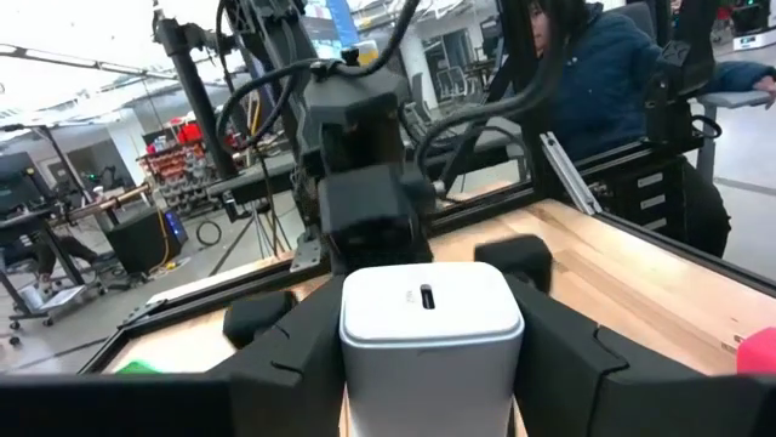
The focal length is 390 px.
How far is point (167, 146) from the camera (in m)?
4.797
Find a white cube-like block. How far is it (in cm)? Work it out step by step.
Location: (432, 318)
Endpoints: (342, 349), (519, 349)
Size in pixels = 519 - 342 = 177 px
Physical size ~ 3.5 cm
Depth = focal length * physical size / size in pixels = 390 * 3.5 / 177 = 7.7 cm
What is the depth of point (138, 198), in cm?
460.2
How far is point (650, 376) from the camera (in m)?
0.056
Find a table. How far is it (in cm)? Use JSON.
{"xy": [643, 282], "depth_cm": 37.5}
